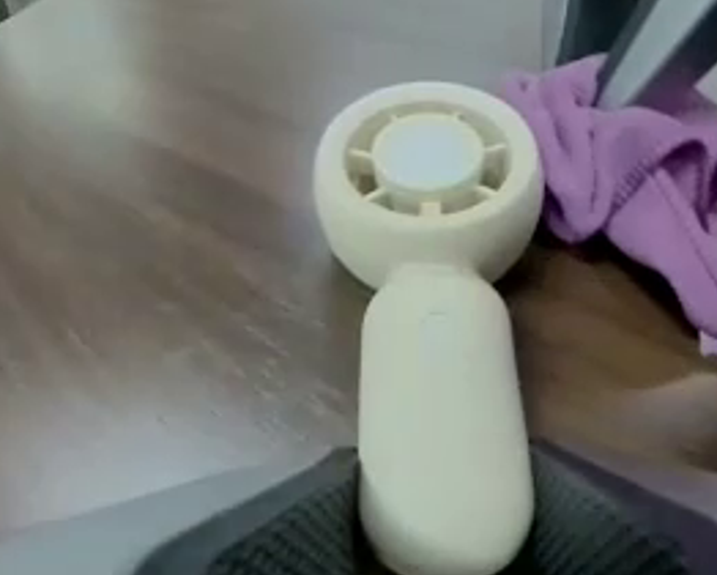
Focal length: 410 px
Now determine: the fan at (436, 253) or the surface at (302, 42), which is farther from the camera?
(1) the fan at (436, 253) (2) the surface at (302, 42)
2

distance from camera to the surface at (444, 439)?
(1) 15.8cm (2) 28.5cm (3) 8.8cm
3

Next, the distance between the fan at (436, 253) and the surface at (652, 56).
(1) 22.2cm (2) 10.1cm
2

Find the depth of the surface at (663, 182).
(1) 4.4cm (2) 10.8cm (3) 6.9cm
2

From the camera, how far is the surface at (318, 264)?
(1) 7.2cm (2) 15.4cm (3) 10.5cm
2

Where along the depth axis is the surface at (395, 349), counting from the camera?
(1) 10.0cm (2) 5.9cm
1

